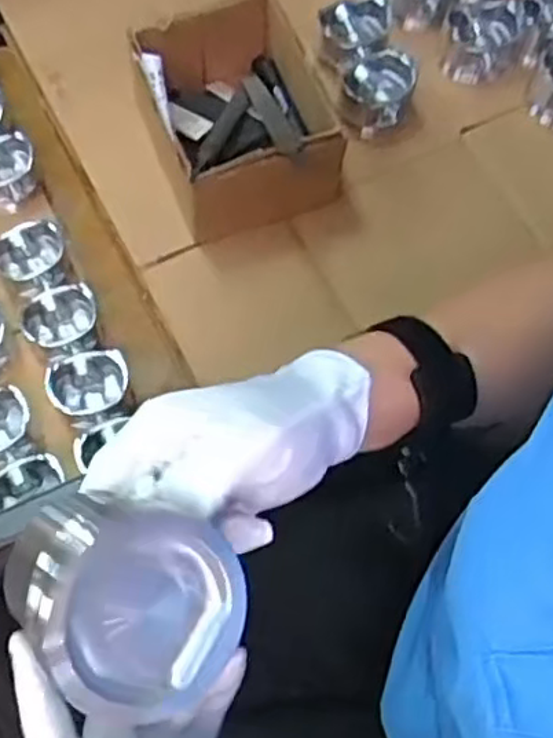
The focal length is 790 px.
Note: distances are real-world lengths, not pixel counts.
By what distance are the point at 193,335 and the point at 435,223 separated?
10.36 inches

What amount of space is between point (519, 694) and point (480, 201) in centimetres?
63.8

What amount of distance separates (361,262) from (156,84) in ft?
0.820

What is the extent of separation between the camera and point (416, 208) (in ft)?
2.720

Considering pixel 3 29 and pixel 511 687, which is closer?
pixel 511 687

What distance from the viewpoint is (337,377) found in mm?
345

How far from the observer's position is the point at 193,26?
2.597 ft

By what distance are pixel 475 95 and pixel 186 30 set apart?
1.011 ft

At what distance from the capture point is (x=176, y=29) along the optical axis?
788 millimetres

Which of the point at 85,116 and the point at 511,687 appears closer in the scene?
the point at 511,687

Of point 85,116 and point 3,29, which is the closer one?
point 85,116

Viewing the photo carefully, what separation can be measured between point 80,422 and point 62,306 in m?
0.122

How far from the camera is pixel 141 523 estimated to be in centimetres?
26.5

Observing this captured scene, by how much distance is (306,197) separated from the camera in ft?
2.672

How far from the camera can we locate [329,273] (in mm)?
794

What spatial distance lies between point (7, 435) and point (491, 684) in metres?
0.539

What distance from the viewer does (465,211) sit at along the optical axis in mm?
834

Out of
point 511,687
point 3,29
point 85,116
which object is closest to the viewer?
point 511,687

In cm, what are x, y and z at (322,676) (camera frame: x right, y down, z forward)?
(3.1, 21.6, 53.5)

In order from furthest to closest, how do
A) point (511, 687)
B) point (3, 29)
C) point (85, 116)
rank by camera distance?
point (3, 29) → point (85, 116) → point (511, 687)

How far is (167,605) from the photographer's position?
0.267 m

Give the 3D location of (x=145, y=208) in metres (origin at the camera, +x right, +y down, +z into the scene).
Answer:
(-0.136, -0.156, 0.808)

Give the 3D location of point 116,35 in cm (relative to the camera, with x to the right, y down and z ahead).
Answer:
(-18.7, -37.1, 93.4)
